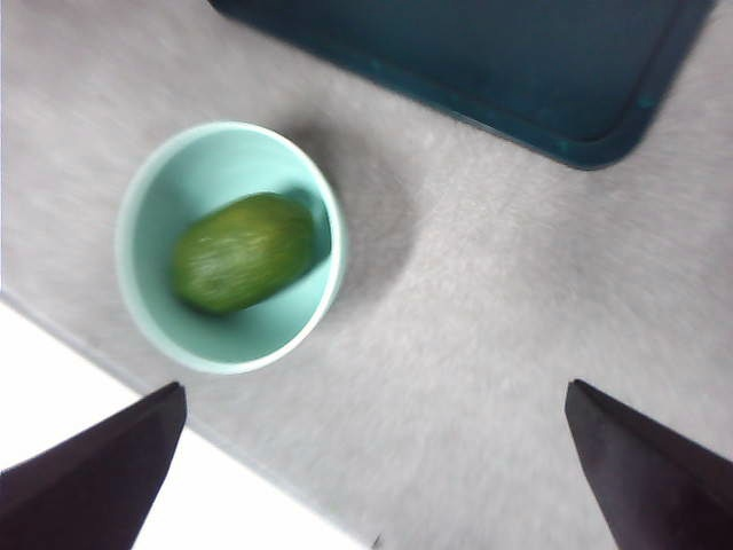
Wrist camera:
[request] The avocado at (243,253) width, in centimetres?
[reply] Around 5.1 cm, I'd say.
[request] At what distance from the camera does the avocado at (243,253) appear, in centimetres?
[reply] It's 25.6 cm away.
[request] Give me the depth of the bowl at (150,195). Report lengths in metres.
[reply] That's 0.269 m.
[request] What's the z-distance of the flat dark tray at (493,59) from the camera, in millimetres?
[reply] The camera is 269 mm from the flat dark tray at (493,59).
